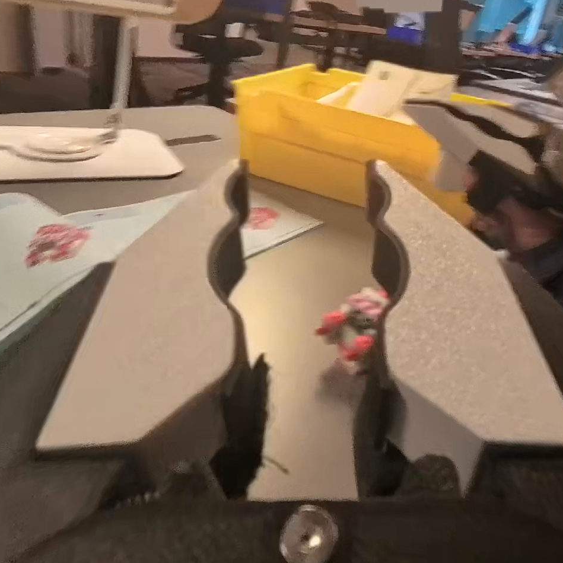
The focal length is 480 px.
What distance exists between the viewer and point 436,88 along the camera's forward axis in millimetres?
513

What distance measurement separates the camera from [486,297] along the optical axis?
0.279ft

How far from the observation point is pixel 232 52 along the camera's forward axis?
117.29 inches

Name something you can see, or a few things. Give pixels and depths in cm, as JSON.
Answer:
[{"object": "table", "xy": [287, 401], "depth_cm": 25.6}, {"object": "small red brick model", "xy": [352, 321], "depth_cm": 26.7}]

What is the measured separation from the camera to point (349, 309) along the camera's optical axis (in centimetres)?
27.0

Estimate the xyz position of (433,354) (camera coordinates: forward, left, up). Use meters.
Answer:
(0.076, -0.024, -0.011)

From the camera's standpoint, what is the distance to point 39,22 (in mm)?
3579

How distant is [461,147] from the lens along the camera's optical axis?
318 millimetres

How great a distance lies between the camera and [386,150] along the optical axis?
44.3 cm

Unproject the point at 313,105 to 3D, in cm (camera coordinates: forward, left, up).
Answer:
(45.0, -3.3, 17.5)

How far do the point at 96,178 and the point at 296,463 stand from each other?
349 mm

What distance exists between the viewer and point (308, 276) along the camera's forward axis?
36.2cm
